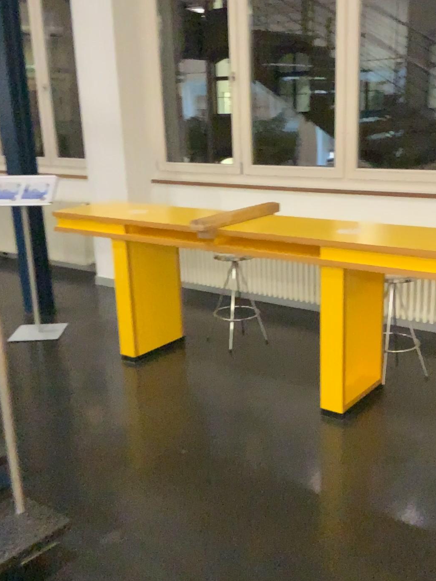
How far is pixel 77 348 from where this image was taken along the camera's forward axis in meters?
4.35

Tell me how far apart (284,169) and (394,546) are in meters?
3.14

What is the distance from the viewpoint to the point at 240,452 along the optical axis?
9.76 ft

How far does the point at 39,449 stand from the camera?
3.06 metres

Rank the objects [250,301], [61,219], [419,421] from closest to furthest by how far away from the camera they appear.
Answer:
[419,421], [61,219], [250,301]

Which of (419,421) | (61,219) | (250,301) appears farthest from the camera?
(250,301)

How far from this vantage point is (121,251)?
4.09 m

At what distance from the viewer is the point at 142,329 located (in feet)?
13.6

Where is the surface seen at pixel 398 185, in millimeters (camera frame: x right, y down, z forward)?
(1178, -689, 4338)

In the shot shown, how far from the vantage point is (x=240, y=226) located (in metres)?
3.46

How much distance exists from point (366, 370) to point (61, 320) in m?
2.48

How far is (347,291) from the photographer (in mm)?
3155

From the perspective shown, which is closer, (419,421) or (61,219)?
(419,421)

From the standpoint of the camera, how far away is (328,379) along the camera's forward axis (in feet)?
10.6

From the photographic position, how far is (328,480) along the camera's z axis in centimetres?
272

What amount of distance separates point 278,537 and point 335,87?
3.14 meters

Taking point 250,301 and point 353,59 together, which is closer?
point 353,59

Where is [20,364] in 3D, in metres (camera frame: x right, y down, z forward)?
(-1.18, 0.44, 4.07)

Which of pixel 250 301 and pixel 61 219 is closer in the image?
pixel 61 219

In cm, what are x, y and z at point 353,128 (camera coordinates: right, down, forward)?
(93, -111, 457)

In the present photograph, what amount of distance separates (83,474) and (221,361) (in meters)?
1.37

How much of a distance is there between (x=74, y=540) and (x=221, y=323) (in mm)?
2413

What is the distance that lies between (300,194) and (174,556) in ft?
9.88
